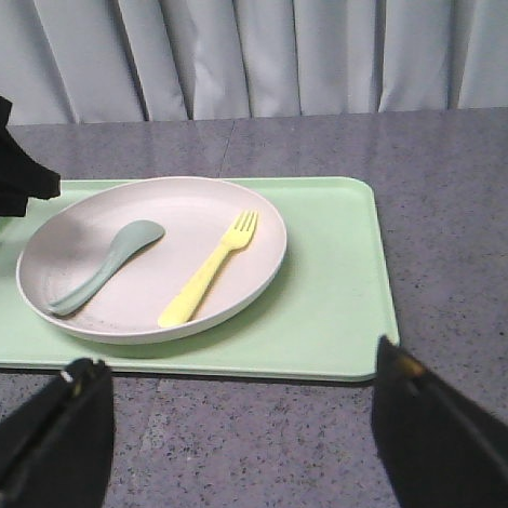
(1) Seen from the camera, does reaching the spoon near x=102, y=271 from its left put the hand between the fork near x=209, y=271 and the spoon near x=102, y=271?
[A] yes
[B] no
Solution: [B] no
(2) To keep a napkin apart from the spoon near x=102, y=271, which side of the photo, right or left, should it be placed on?
[A] left
[B] right
Solution: [B] right
